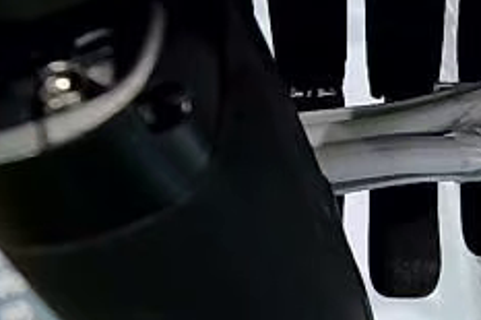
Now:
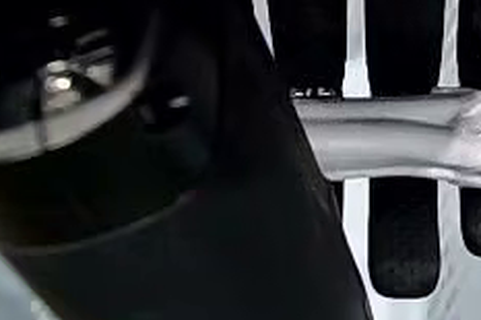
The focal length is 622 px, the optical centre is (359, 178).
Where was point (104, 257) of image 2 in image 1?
on the gripper
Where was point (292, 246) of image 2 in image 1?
on the gripper
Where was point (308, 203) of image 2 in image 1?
on the gripper
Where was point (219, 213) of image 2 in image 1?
on the gripper
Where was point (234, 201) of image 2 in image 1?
on the gripper
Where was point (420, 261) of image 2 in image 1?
on the gripper
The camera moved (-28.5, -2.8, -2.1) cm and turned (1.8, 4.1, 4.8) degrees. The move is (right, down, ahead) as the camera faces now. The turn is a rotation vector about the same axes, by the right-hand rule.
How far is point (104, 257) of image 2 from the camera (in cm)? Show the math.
Match in image 1: it moves with the camera, so can't triangulate
Depth ≈ 5.8 cm
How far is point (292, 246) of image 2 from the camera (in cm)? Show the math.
Match in image 1: it moves with the camera, so can't triangulate
Depth ≈ 6.9 cm
